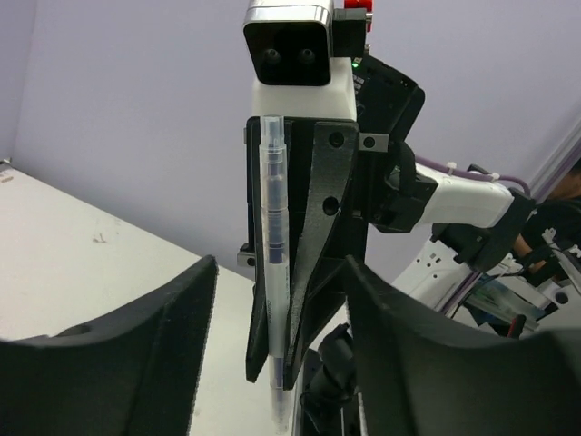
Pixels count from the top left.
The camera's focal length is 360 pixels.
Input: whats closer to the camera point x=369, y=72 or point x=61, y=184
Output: point x=369, y=72
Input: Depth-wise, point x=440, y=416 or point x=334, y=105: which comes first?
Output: point x=440, y=416
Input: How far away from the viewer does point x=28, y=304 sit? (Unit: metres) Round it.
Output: 0.50
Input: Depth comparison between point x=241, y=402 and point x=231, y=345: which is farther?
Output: point x=231, y=345
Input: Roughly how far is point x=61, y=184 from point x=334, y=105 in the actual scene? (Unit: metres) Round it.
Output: 0.85
